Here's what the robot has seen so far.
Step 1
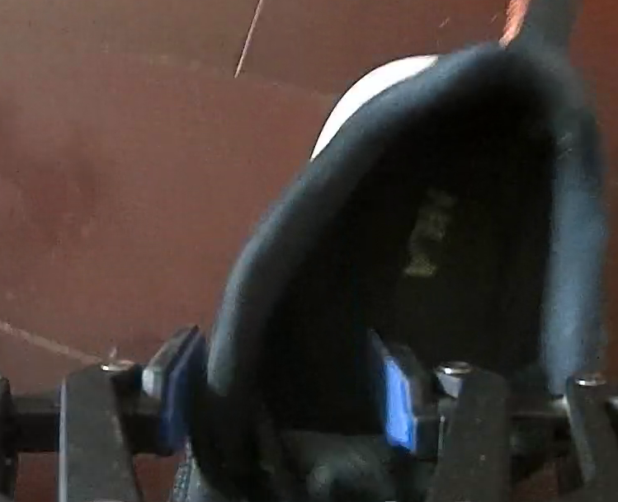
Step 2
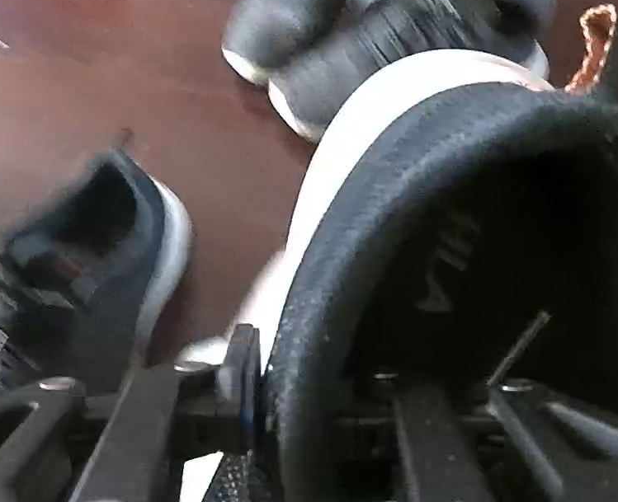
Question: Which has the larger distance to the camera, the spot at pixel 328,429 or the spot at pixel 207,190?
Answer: The spot at pixel 207,190.

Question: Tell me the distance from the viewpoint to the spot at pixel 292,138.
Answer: 0.503 meters.

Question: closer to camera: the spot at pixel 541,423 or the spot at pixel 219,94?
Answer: The spot at pixel 541,423.

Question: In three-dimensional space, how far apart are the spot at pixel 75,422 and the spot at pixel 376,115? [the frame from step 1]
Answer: 0.072 meters.

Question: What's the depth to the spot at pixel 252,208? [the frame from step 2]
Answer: 0.471 meters.

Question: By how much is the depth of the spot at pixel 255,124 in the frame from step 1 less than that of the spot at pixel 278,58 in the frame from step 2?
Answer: 0.292 meters.

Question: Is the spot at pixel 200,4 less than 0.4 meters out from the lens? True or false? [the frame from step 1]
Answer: True.

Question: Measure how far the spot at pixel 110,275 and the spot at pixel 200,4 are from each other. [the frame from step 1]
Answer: 0.103 meters.

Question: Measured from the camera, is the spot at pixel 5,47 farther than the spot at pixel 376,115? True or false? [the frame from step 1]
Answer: True.

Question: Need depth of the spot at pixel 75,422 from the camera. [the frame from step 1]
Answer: 0.077 meters.

